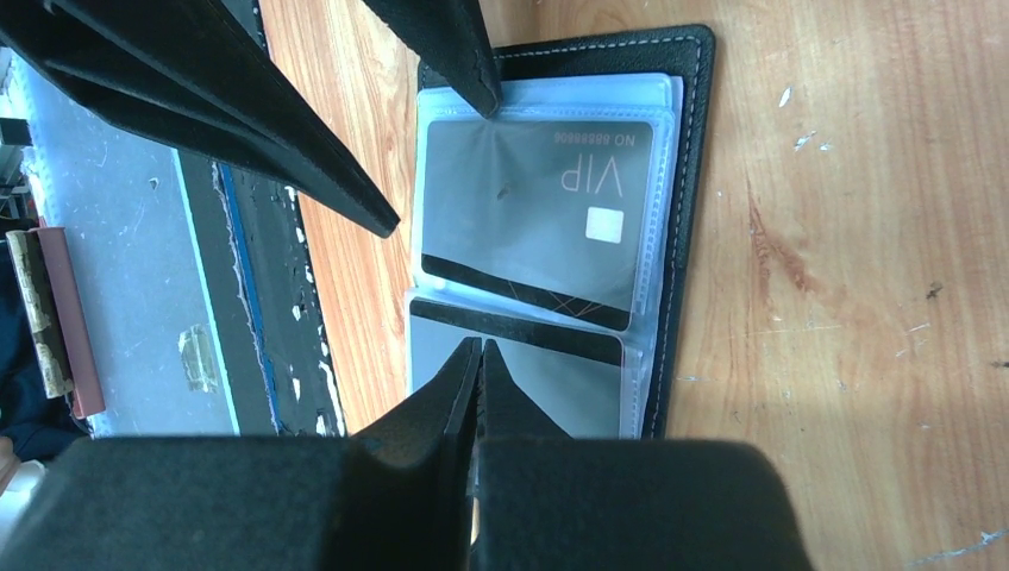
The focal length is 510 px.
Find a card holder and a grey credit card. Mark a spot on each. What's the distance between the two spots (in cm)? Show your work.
Card holder: at (670, 52), depth ≈ 12.5 cm
Grey credit card: at (534, 183), depth ≈ 15.0 cm
Difference across the image ≈ 4.2 cm
Depth difference = 15.0 − 12.5 = 2.5 cm
Distance = √(difference across the image² + depth difference²) = √(4.2² + 2.5²) = 4.9 cm
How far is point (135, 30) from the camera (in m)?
0.080
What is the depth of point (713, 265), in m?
0.132
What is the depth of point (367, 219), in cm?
13.5
